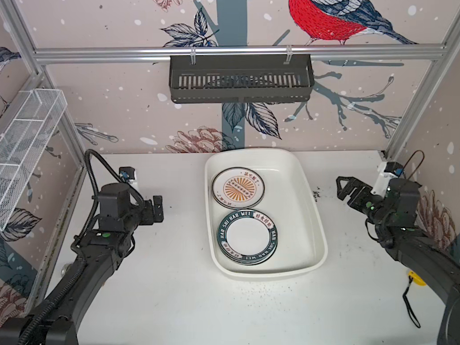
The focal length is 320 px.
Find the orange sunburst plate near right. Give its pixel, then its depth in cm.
(233, 187), 111.7 cm
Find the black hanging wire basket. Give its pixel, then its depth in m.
(218, 84), 1.073 m
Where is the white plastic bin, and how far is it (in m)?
(302, 249), 0.967 m
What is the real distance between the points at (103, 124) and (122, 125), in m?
0.06
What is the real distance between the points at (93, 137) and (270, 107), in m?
0.66
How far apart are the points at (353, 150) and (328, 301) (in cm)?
61.1
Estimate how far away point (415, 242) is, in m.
0.61
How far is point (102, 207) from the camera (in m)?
0.65
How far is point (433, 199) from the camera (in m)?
1.02
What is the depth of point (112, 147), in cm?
124.0
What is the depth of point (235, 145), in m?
1.25
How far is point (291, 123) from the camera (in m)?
1.18
